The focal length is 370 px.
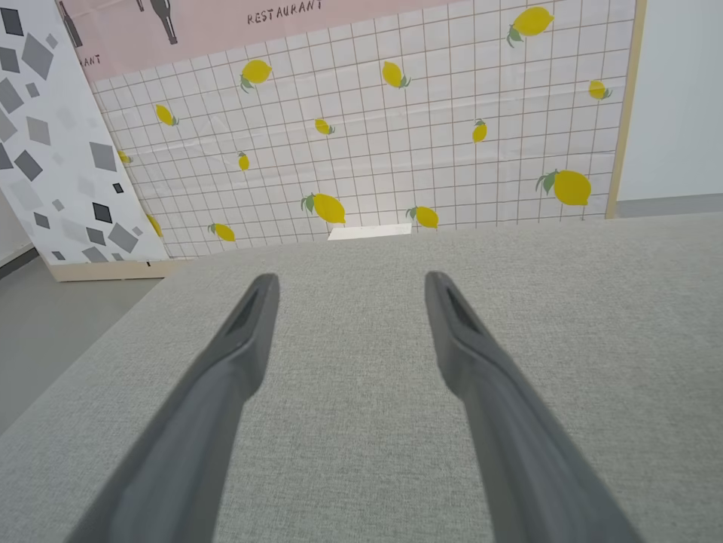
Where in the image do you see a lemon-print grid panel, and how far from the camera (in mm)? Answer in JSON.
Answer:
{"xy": [383, 114], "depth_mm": 856}

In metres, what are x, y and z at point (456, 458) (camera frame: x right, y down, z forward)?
(0.053, 0.106, 0.216)

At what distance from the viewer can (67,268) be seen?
129.3cm

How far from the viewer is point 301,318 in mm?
342

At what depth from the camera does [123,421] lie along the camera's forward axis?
277 millimetres

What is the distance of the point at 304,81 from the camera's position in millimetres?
834

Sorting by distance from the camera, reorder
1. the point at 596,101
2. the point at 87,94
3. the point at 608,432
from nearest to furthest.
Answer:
the point at 608,432 → the point at 596,101 → the point at 87,94

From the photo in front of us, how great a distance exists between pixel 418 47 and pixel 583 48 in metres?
0.327

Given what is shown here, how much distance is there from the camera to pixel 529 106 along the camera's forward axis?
2.656 feet

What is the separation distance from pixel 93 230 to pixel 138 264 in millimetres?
182

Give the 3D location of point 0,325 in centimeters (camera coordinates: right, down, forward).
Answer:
(-126.5, 19.2, 117.0)

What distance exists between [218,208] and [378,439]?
0.975m

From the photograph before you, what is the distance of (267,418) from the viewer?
0.257m

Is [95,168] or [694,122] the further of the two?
[95,168]

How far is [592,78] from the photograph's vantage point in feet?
2.506

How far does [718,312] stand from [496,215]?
2.293ft

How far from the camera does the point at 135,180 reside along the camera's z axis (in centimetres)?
104.1

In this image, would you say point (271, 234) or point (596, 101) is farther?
point (271, 234)
